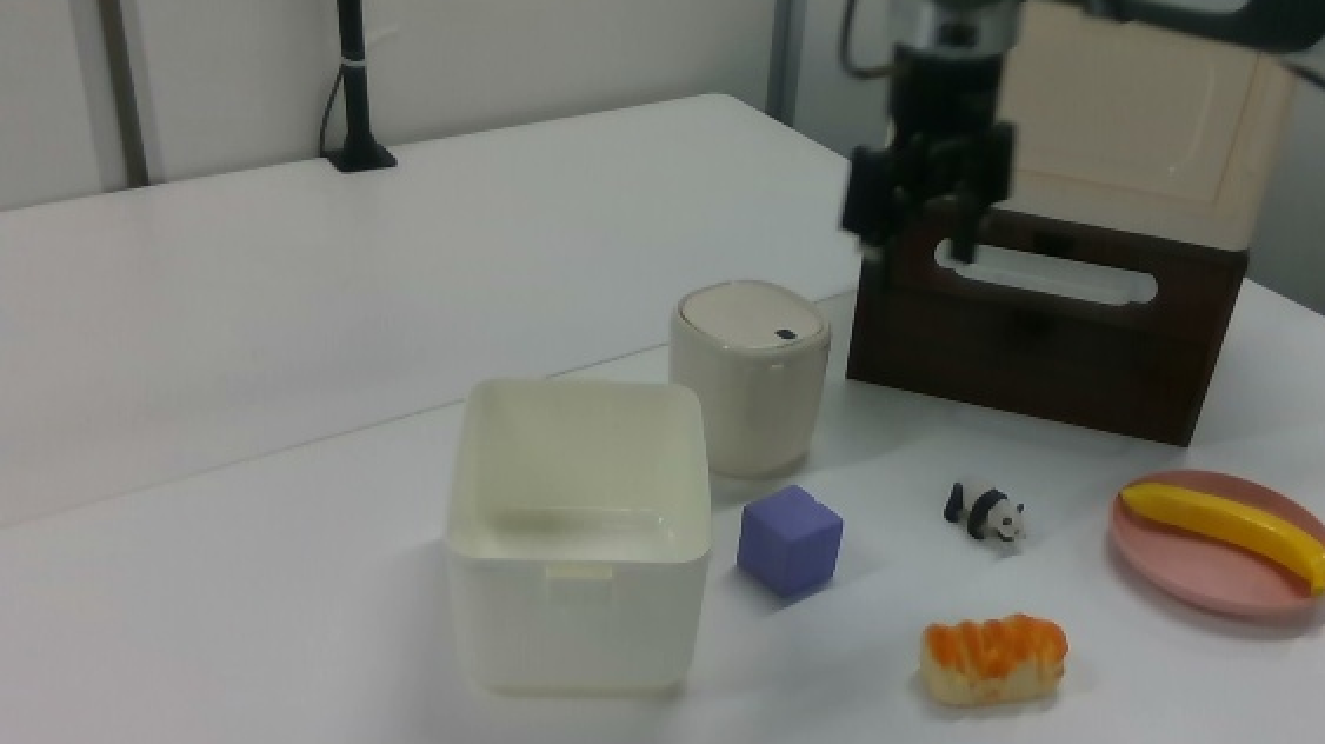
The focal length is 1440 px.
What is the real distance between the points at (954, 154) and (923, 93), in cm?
6.6
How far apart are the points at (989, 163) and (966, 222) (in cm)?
4.5
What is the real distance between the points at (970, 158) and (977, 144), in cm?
1.9
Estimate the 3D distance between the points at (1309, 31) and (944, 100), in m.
0.298
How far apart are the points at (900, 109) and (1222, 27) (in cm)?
29.3
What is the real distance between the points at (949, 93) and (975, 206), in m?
0.118
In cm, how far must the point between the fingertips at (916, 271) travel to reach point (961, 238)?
4.6
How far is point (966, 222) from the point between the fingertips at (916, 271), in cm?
5.2
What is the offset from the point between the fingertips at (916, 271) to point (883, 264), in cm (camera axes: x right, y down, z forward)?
-2.8, 0.1, -4.7
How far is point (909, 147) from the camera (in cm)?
94.9
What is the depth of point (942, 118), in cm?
93.2
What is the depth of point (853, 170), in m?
0.949
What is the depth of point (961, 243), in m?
1.048
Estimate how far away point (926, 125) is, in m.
0.937
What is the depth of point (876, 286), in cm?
99.4
